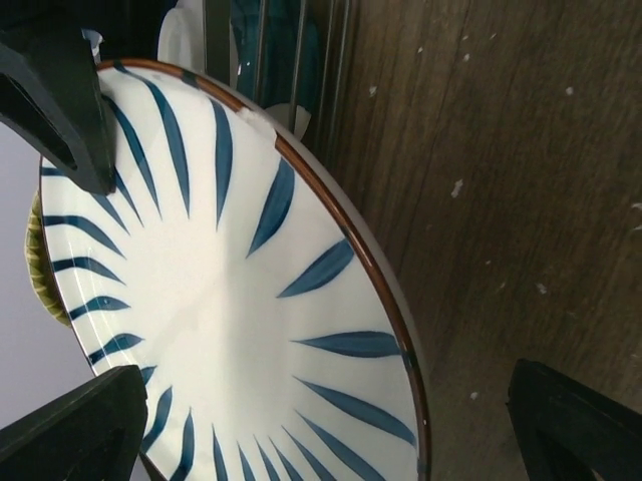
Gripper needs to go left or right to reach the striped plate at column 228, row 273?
left
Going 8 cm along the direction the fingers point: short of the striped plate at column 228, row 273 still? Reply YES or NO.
NO
